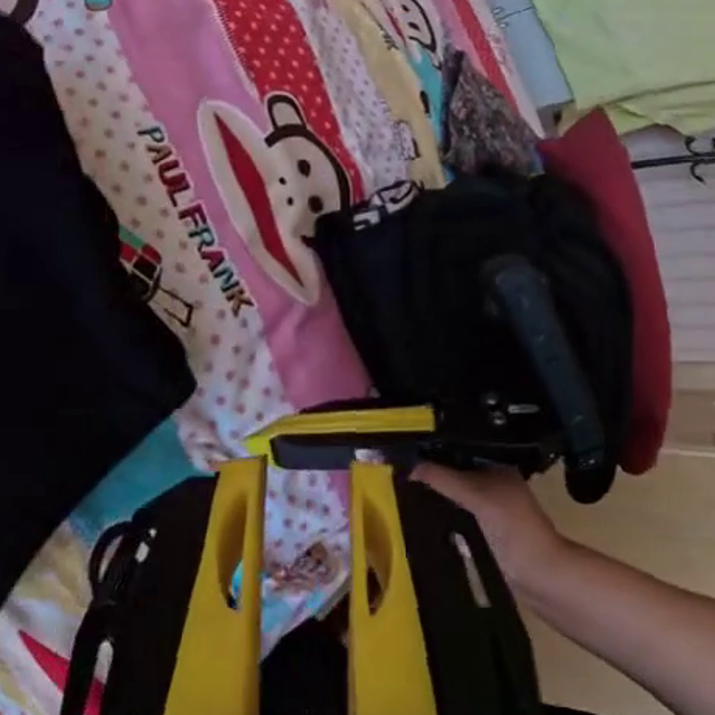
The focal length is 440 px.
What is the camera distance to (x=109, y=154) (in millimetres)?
300

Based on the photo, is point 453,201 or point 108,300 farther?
point 453,201

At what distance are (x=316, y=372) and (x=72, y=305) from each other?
22.6 centimetres

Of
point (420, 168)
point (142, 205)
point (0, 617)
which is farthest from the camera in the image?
point (420, 168)

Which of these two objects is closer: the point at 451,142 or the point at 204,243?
the point at 204,243

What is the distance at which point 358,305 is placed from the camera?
44.8 centimetres

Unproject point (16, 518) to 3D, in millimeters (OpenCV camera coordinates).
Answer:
(-203, 84, 198)

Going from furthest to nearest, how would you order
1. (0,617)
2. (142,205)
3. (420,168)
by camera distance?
(420,168), (142,205), (0,617)

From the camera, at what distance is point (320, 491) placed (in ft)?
1.301

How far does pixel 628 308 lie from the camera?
0.368m

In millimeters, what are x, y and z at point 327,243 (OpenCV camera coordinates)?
(-29, -116, 446)

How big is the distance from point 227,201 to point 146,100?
11.8cm

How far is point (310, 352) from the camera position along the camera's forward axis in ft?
1.349

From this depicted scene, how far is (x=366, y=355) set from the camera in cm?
46.4

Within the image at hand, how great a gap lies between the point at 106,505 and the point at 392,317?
305mm

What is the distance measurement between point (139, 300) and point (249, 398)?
0.397 feet

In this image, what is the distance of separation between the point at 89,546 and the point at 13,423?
0.321 feet

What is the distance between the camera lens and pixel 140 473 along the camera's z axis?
0.277 m

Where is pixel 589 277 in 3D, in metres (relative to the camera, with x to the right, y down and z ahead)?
(0.200, -0.078, 0.360)

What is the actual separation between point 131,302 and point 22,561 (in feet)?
0.604

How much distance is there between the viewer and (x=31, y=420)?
0.701 feet

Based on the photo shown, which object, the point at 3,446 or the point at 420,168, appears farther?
the point at 420,168

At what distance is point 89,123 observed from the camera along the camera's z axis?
0.290 meters
